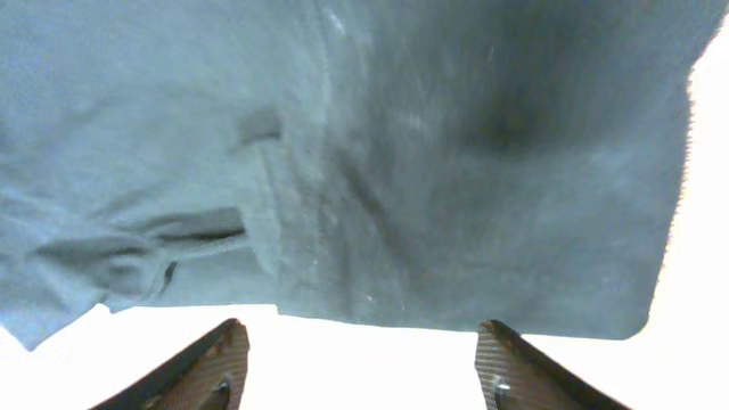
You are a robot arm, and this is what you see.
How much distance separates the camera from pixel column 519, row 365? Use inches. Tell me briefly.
The range from the camera to pixel column 519, row 365 is 2.8 in.
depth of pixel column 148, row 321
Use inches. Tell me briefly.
The depth of pixel column 148, row 321 is 10.8 in.
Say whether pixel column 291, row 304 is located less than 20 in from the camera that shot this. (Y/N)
Y
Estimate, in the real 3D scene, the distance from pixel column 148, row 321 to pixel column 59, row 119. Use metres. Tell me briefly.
Straight-line distance, pixel column 148, row 321 to pixel column 59, row 119: 0.151 m.
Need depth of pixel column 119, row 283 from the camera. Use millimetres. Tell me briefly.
In this image, the depth of pixel column 119, row 283 is roughly 250 mm.
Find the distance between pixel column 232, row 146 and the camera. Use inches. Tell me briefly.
Along the camera's viewing axis, pixel column 232, row 146 is 7.6 in out.
